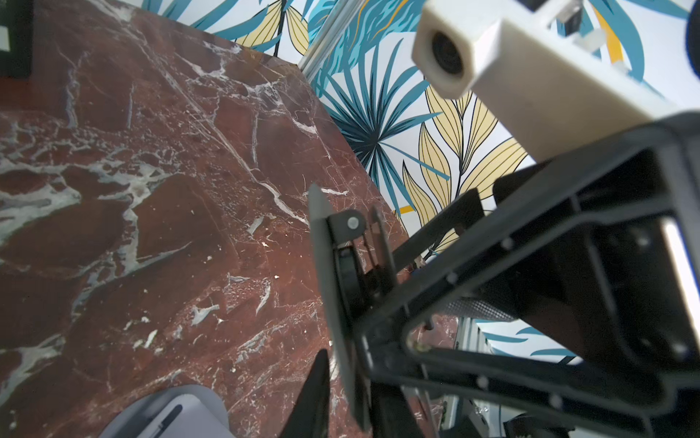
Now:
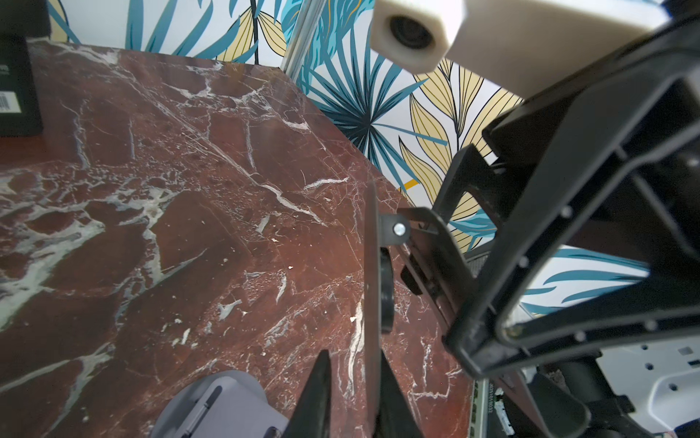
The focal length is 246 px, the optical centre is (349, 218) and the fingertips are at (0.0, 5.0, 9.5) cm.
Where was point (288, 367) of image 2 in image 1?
[258, 388]
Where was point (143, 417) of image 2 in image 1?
[83, 430]
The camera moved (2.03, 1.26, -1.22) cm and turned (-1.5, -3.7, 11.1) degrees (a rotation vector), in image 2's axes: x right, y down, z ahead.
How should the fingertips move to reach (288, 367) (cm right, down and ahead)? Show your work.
Same point in image 1: (258, 388)
Lens distortion: small, but non-square pixels can throw off triangulation
Estimated depth ≈ 24.4 cm
Right of the camera ≈ -6.0 cm
Down from the camera ≈ 13.8 cm
From the fingertips = (right, down, depth) - fingertips = (-6.0, 13.8, 24.4) - (0.0, 5.0, 9.5) = (-6.0, 8.8, 14.9) cm
Between the fingers? no
